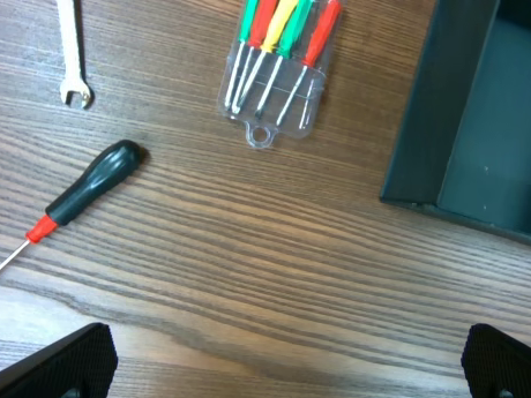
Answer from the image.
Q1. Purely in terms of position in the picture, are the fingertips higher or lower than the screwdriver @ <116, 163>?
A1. lower

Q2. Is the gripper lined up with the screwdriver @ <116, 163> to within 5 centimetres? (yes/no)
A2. no

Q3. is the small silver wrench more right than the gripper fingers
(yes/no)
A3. no

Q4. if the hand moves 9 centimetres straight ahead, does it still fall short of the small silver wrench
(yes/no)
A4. yes

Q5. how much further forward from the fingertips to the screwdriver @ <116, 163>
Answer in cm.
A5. 17.2 centimetres

